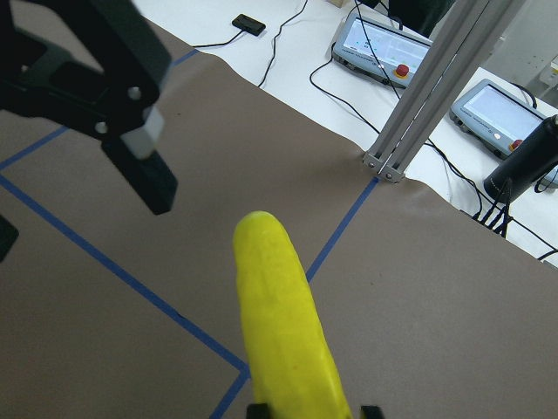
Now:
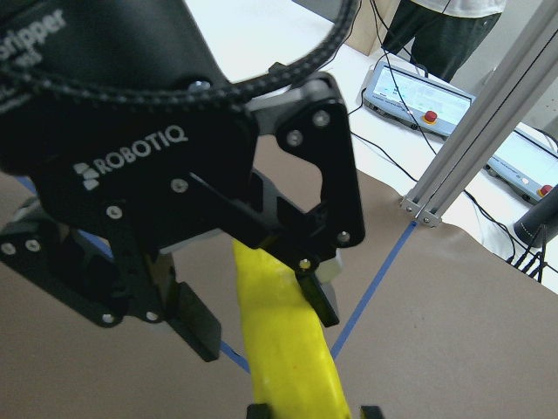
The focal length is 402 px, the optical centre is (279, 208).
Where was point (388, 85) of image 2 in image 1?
[359, 37]
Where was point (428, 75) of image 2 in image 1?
[403, 28]
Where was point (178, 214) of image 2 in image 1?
moved
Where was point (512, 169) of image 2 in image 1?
[484, 124]
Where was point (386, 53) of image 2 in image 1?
[358, 4]
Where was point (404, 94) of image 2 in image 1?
[376, 47]
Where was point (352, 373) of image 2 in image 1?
hidden
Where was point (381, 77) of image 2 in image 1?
[352, 29]
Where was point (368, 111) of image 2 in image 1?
[338, 66]
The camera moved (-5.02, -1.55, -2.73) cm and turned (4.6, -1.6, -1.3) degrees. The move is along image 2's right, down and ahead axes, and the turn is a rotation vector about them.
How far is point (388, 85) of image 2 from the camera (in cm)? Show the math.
Same point in image 1: (359, 37)
Lens distortion: small
Corrected for the turn = (359, 37) rotated by (-4.6, 1.6, 1.3) degrees = (372, 75)
Parallax in x = 372 - 388 = -16 px
Pixels from centre = 372 - 279 = 93 px
Depth = (focal length * move right - pixels from centre * move ahead) / parallax = (402 * (-5.02) - 93 * (-2.73)) / (-16) = (-2018.04 - (-253.89)) / (-16) = -1764.15 / (-16) = 110.3 cm
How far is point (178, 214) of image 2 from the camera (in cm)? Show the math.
Same point in image 1: it moved, so can't triangulate
Depth: about 15.5 cm
